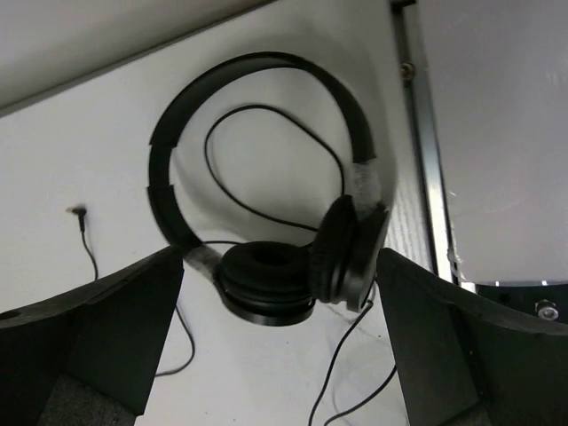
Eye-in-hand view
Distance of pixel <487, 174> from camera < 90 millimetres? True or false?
false

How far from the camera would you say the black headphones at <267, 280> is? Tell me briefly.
I'd say 213 millimetres.

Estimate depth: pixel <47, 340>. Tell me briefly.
It's 68 millimetres away.

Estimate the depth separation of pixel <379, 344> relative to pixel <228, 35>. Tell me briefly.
43 millimetres behind.

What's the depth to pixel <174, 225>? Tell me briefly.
Close to 255 millimetres.

